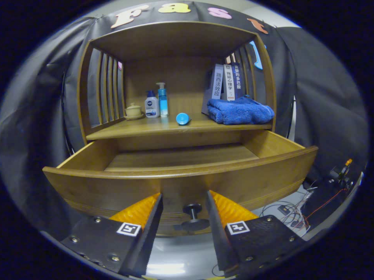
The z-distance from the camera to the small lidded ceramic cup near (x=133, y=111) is 0.505 m.
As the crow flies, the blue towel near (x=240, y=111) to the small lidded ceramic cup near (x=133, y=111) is 0.424 m.
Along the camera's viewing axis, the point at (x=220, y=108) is 0.314 m out.
